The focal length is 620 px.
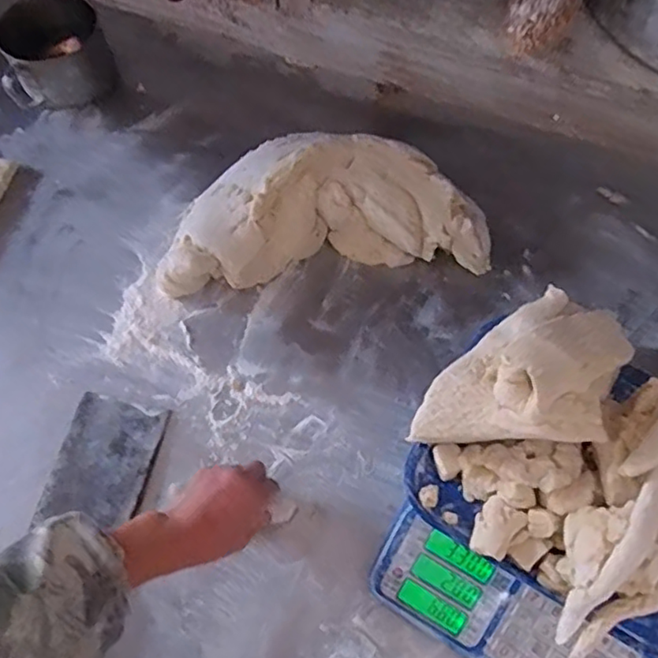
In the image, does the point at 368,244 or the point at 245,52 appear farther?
the point at 245,52

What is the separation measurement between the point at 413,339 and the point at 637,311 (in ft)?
0.93

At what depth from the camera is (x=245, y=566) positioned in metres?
0.64

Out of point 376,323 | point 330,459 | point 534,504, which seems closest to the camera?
point 534,504

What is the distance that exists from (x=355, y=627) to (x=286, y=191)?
0.49 meters

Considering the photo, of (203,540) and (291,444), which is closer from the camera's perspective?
(203,540)

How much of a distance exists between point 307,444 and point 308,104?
21.74 inches

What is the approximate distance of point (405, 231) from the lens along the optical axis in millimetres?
770

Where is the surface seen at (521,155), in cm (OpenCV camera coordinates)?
(27.3, -24.6, 88.0)

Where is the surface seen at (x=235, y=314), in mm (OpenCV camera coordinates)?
(-116, -18, 771)

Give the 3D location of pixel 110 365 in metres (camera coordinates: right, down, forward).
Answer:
(-0.263, 0.044, 0.744)

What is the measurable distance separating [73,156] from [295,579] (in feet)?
2.19

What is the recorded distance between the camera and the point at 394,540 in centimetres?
59.7

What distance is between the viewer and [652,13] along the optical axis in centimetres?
46.7

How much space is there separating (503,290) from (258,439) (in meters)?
0.35

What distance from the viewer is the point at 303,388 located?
726 mm

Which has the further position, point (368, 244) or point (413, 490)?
point (368, 244)

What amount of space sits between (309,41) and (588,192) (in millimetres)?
472

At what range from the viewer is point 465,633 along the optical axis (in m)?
0.58

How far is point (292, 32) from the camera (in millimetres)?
585

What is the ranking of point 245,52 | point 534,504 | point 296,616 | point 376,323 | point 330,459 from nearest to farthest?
point 534,504 → point 296,616 → point 330,459 → point 376,323 → point 245,52

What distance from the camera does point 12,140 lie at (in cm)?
91.4

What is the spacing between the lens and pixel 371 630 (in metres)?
0.61
